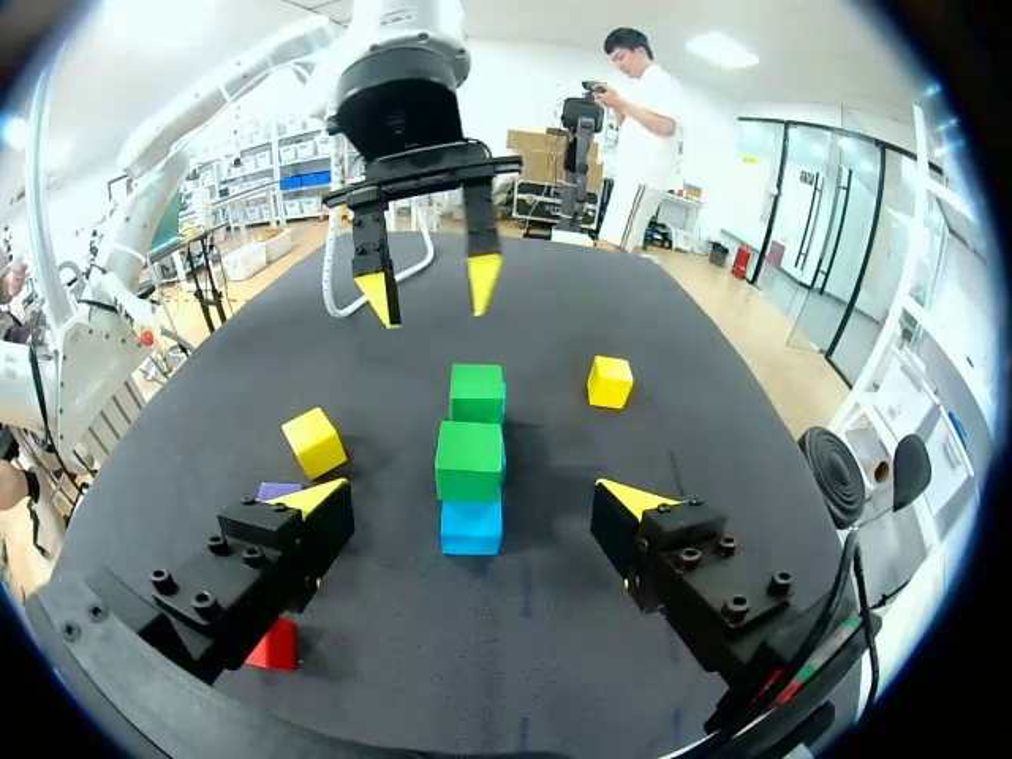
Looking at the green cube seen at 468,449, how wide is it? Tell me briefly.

Close to 3.0 centimetres.

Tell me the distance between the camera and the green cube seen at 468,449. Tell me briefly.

Depth: 15.2 centimetres.

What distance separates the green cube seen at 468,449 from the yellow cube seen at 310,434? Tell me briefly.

Approximately 10.5 centimetres.

